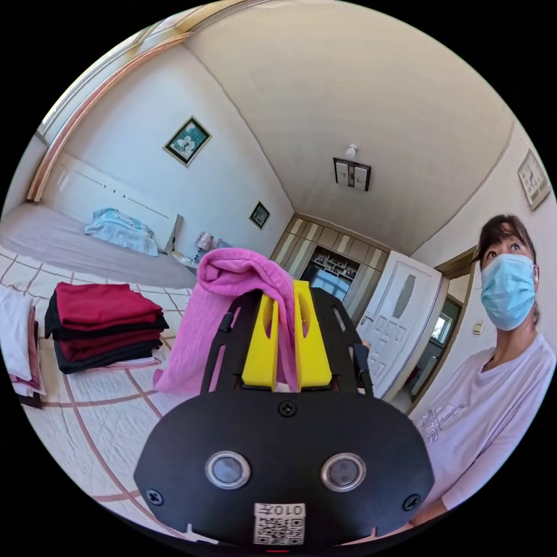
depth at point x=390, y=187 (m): 1.9
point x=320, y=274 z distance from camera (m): 4.6
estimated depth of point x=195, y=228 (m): 2.3
